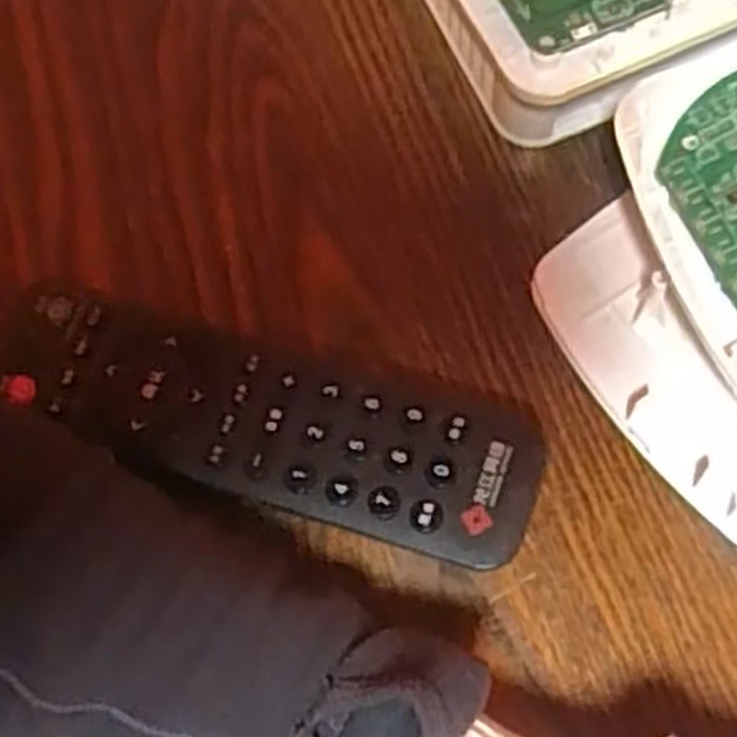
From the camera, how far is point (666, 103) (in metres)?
0.31

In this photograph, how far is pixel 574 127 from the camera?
332 mm

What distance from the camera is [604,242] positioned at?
31.8cm

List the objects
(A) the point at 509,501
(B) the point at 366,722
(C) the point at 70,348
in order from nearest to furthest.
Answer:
(B) the point at 366,722, (A) the point at 509,501, (C) the point at 70,348

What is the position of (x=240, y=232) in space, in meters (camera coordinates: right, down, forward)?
(-0.040, -0.042, 0.338)

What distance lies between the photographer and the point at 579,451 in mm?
299

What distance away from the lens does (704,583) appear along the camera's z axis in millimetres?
285

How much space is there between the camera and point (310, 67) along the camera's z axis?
1.176 ft

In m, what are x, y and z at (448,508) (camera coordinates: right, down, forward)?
(0.021, 0.037, 0.274)

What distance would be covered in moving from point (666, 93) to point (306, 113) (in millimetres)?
115

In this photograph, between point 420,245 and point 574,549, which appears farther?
point 420,245

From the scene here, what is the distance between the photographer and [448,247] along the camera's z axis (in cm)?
33.1

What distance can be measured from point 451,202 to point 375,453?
9.7 centimetres

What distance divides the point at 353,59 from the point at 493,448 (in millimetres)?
152

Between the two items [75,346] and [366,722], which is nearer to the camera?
[366,722]

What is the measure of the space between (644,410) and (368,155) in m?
0.12

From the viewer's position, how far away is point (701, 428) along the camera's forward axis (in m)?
0.29

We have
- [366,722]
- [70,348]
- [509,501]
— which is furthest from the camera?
[70,348]

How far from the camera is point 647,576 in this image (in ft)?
0.94

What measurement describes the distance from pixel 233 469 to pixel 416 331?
0.07 meters

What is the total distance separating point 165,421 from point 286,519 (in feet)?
0.14

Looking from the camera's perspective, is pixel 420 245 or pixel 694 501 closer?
pixel 694 501

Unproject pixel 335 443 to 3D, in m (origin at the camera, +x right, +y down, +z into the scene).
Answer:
(-0.009, 0.021, 0.285)
